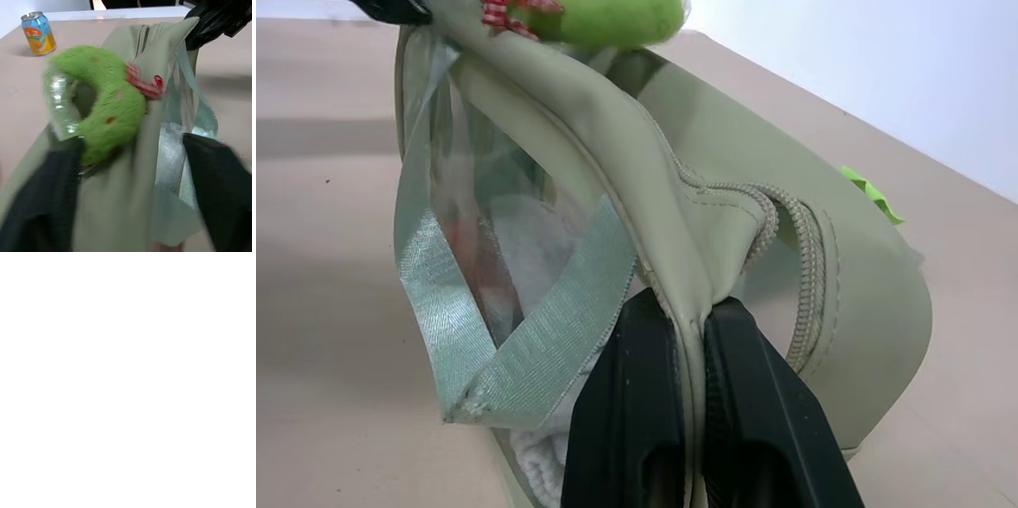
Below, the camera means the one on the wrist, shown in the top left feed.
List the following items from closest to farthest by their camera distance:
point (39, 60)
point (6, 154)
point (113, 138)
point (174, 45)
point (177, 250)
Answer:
1. point (113, 138)
2. point (174, 45)
3. point (177, 250)
4. point (6, 154)
5. point (39, 60)

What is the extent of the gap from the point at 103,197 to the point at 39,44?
49.7 cm

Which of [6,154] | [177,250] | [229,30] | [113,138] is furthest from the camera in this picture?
[6,154]

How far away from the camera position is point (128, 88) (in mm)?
118

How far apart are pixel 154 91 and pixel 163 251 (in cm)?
15.0

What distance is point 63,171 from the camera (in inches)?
2.81

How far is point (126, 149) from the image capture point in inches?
4.61

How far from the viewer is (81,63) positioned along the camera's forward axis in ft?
0.413

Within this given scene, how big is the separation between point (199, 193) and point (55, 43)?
1.812 ft

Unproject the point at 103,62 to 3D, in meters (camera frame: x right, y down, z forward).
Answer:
(-0.013, -0.036, 0.125)

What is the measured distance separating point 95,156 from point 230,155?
0.196 ft

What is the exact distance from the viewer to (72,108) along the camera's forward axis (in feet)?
0.403

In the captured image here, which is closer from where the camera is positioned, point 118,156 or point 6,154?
point 118,156

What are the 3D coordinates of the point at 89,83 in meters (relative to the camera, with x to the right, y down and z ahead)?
(-0.020, -0.024, 0.125)

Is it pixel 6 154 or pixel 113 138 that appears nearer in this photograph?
pixel 113 138

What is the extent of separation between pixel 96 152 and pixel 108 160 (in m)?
0.010

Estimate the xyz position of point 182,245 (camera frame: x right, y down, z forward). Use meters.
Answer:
(0.050, 0.107, 0.198)

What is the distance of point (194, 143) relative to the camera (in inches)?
3.65

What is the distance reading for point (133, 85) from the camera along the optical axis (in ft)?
0.403

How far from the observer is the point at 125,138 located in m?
0.112

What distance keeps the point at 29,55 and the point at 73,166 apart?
546 millimetres

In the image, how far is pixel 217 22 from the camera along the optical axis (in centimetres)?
22.5

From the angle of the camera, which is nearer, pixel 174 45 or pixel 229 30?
pixel 174 45
